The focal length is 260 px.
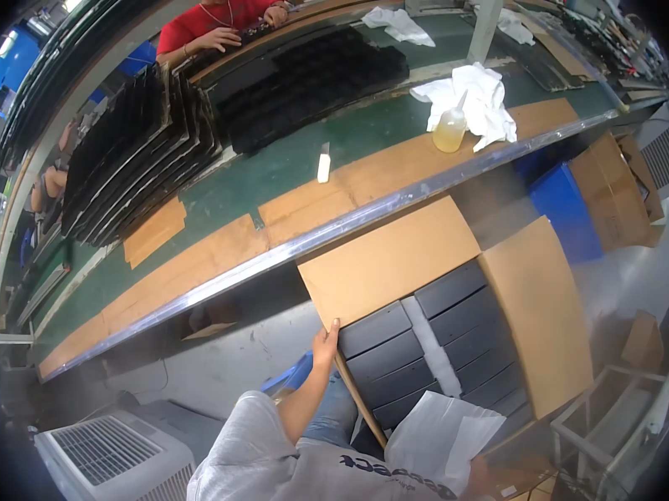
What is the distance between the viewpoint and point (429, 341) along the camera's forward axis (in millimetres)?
533

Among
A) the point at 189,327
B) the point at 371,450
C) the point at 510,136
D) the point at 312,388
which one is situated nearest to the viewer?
the point at 312,388

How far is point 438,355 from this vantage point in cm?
52.8

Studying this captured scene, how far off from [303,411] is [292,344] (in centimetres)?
91.6

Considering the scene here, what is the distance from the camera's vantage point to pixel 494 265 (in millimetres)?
513

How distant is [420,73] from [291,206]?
1.671ft

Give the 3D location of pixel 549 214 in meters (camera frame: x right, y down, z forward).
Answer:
(1.119, -0.198, 0.977)

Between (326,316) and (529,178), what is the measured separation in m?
1.312

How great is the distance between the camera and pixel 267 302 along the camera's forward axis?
124.4cm

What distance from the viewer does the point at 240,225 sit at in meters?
0.556

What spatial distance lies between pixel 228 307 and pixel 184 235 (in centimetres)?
72.8

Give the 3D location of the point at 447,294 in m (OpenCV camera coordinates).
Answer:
(0.259, 0.098, 0.541)

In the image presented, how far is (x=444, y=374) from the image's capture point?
521 millimetres

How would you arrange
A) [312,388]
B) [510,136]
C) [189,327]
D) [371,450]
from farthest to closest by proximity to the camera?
[189,327] → [371,450] → [510,136] → [312,388]

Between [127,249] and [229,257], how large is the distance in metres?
0.409

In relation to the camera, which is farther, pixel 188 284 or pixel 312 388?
pixel 188 284

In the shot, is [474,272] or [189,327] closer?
[474,272]

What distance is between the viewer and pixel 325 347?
52.3 centimetres

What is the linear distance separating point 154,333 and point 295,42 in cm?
170.3

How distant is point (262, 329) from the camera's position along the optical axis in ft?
4.223

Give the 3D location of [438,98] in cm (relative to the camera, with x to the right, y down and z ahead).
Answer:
(24.0, -34.9, 48.1)

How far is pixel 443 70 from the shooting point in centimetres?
54.6

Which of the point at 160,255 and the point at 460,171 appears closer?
the point at 460,171
